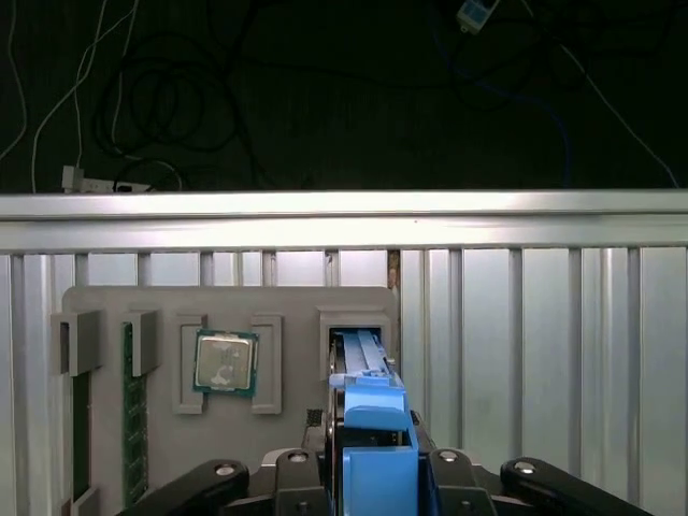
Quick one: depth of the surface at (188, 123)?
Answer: About 1.08 m
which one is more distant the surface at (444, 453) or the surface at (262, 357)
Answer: The surface at (262, 357)
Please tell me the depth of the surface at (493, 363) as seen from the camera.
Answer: About 0.27 m
